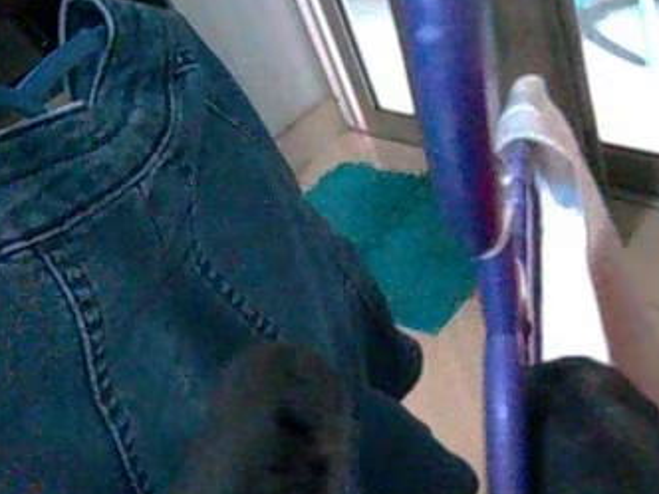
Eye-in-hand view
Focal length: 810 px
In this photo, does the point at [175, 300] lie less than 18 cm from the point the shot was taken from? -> no
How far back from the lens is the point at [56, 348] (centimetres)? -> 20.6
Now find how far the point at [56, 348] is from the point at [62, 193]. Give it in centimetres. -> 4.2
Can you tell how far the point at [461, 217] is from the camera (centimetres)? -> 7.0
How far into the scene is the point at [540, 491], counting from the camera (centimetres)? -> 7.4
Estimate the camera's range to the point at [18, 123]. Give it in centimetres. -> 21.8
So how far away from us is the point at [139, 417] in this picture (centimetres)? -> 22.3
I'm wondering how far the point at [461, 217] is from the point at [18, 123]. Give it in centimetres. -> 17.8
